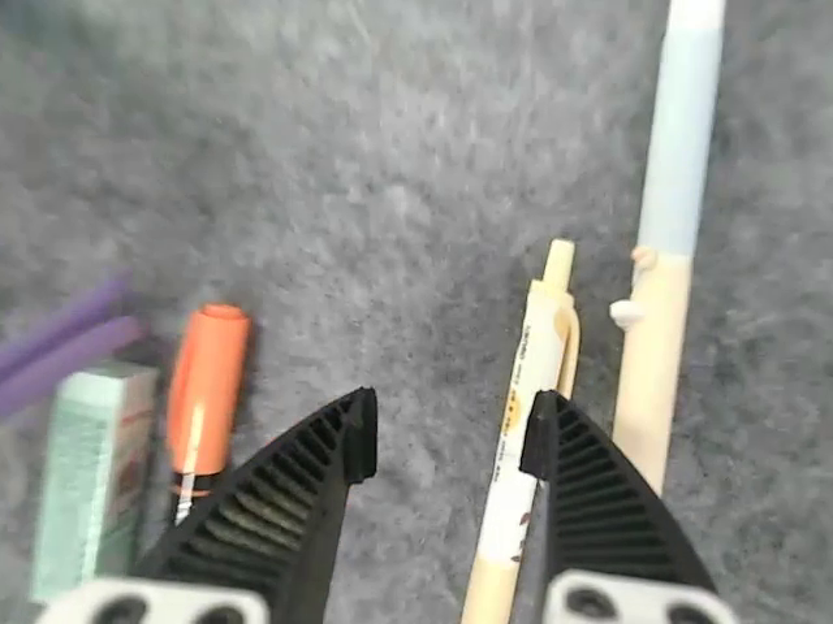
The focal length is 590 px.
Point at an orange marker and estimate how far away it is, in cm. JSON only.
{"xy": [210, 377], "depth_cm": 14.1}
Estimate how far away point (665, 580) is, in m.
0.078
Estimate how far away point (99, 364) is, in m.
0.145
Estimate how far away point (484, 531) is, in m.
0.142
